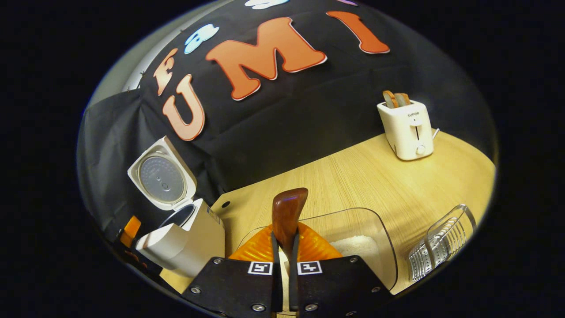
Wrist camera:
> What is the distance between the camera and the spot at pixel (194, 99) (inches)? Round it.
Estimated at 19 in.
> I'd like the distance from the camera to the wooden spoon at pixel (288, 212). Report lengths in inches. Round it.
Roughly 4 in.
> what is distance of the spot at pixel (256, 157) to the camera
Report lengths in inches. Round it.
It's roughly 25 in from the lens.
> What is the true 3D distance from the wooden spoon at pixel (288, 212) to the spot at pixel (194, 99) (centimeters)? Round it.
Close to 66 cm.
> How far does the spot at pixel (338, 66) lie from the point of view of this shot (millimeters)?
Depth: 360 mm.
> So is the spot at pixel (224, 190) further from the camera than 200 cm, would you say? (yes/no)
No
